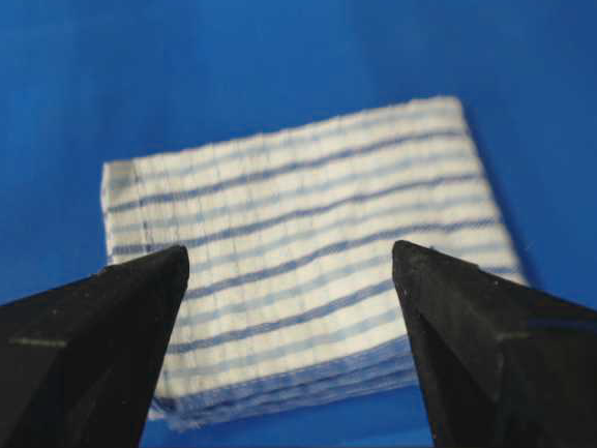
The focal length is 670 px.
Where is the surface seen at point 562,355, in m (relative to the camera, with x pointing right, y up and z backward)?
(0.034, -0.017, -0.086)

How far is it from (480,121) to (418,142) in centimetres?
4.1

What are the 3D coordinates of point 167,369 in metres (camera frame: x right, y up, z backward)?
(-0.056, -0.063, -0.287)

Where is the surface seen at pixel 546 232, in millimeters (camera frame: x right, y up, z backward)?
(113, -4, -308)

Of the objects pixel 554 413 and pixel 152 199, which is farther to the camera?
pixel 152 199

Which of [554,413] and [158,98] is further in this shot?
[158,98]

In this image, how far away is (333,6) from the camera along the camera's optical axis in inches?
15.86

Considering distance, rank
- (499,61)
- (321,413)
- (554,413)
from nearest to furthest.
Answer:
(554,413) → (321,413) → (499,61)

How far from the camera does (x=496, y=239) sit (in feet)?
0.981

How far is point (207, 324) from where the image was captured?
300mm

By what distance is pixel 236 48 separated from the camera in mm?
394

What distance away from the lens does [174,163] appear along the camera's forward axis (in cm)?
34.3

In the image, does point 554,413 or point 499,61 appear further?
point 499,61

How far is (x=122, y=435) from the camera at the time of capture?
12.9 cm

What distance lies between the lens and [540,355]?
8.6 centimetres

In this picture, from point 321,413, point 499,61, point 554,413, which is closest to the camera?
point 554,413

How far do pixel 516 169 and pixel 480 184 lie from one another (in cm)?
2.6

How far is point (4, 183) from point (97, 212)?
61 millimetres

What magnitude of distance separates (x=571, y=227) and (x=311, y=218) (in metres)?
0.119

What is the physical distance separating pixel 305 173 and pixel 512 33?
145 millimetres

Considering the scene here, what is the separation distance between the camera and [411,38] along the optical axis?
381 millimetres

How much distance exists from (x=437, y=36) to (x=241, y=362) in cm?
21.4

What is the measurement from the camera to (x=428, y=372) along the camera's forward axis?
137 mm
